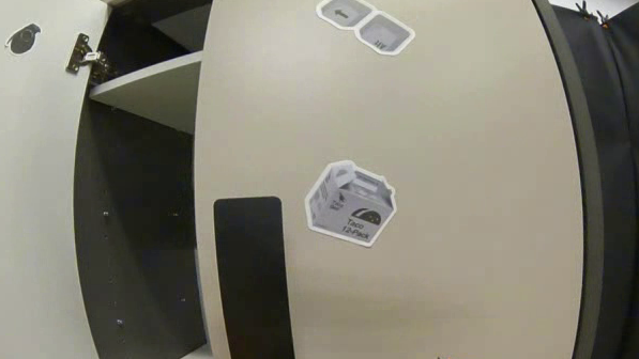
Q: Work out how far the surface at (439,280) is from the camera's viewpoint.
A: 0.202m
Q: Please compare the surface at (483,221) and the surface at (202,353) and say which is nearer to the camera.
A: The surface at (483,221)
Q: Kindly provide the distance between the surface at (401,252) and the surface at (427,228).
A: 0.024m
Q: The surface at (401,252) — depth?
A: 0.207m
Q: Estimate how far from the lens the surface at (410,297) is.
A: 0.203m
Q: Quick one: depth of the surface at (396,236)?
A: 0.209m
